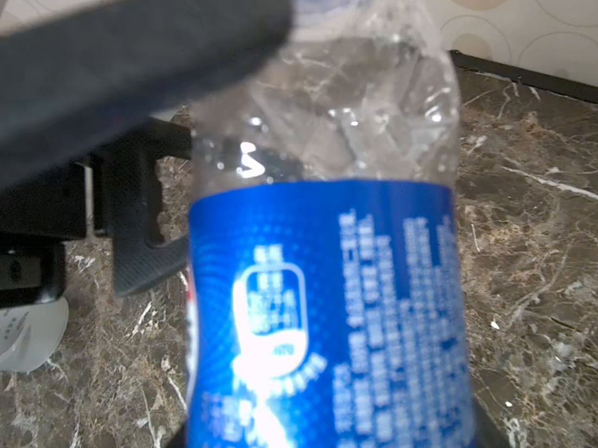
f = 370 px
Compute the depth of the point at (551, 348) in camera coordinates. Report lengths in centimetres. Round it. Around 28 centimetres
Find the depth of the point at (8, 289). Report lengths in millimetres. Around 121 millimetres
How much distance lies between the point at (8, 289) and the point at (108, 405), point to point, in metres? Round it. Around 0.39 metres
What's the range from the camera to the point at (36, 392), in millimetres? Around 511 millimetres
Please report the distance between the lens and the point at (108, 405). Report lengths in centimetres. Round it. Around 45 centimetres
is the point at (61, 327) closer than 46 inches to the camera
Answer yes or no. Yes
